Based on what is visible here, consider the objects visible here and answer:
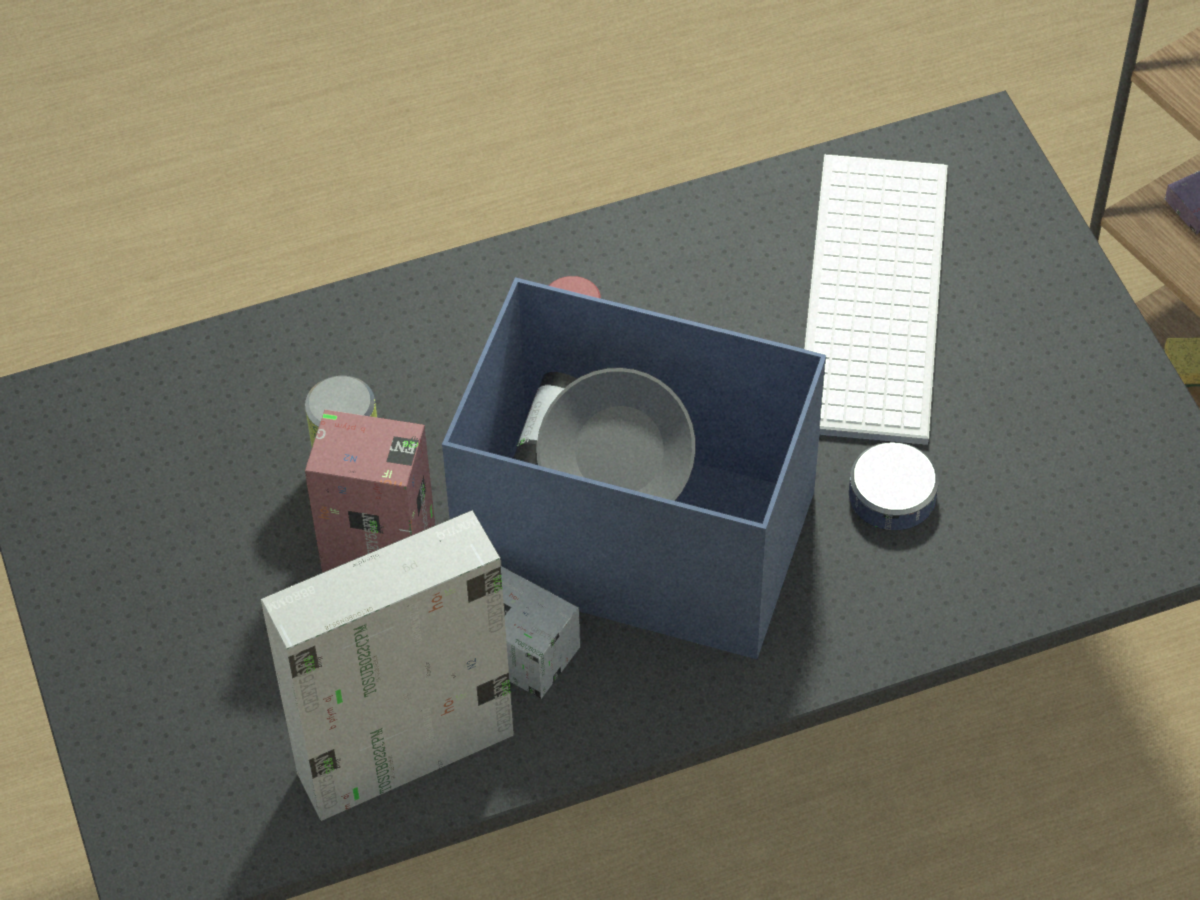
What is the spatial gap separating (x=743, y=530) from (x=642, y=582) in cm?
15.8

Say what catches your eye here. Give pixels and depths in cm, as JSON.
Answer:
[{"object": "box", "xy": [367, 485], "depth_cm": 250.8}, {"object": "can", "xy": [893, 486], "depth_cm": 266.0}]

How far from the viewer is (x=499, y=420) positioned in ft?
8.67

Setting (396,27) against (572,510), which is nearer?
(572,510)

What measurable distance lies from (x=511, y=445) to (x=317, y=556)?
0.724 feet

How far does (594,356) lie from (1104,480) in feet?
1.70

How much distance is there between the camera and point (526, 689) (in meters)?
2.57

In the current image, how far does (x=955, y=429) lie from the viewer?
274.1 cm

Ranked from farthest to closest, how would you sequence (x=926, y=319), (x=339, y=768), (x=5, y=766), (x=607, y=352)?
(x=5, y=766)
(x=926, y=319)
(x=607, y=352)
(x=339, y=768)

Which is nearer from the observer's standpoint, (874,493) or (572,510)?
(572,510)

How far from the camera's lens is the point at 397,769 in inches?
98.09

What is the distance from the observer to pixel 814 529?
105.28 inches

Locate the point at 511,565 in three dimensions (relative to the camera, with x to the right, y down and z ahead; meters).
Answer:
(-0.083, 0.108, 2.596)

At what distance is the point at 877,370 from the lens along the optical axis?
2763mm

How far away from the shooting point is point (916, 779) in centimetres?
338.8

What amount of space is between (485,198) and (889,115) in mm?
603

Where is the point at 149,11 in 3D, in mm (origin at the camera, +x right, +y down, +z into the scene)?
(-677, -658, 4157)

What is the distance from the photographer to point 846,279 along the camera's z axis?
2831mm
